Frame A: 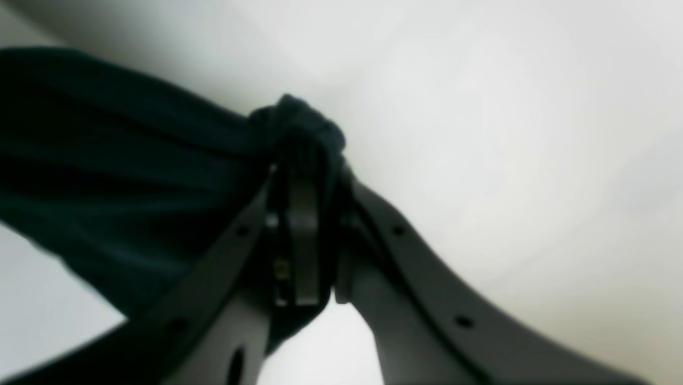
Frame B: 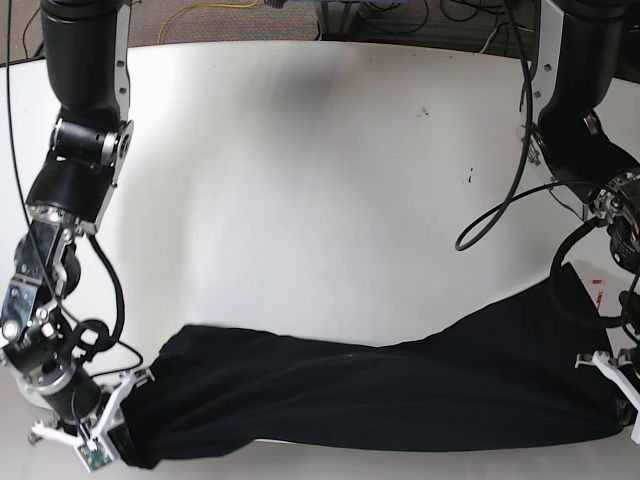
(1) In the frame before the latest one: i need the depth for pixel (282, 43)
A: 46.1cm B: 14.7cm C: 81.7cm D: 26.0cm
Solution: A
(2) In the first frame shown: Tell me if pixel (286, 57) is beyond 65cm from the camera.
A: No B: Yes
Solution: A
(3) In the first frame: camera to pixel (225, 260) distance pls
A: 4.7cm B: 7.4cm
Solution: B
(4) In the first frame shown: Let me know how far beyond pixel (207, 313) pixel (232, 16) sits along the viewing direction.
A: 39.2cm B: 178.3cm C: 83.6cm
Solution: A
